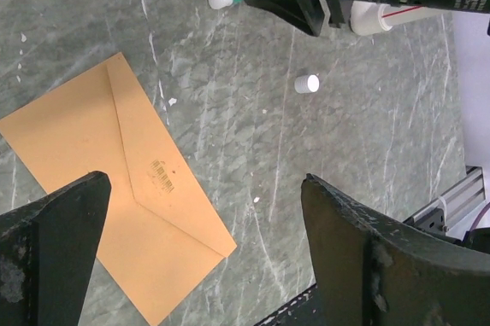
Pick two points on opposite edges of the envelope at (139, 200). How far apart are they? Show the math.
Actual size ≈ 21.9 cm
Endpoints: (57, 88), (200, 282)
Size in the image = √((200 − 57)² + (282 − 88)²) = 241 px
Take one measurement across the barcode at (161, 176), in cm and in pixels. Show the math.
Actual size ≈ 3.1 cm
Endpoints: (154, 161), (169, 191)
Size in the image = √((169 − 154)² + (191 − 161)²) = 34 px
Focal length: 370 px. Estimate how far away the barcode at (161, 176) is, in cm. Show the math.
Depth = focal length × actual size ÷ size in the image = 370 × 3.1 ÷ 34 = 33.7 cm
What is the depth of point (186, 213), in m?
0.34
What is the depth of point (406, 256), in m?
0.07
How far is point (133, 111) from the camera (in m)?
0.32
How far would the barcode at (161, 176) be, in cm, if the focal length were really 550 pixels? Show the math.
Depth = focal length × actual size ÷ size in the image = 550 × 3.1 ÷ 34 = 50.1 cm
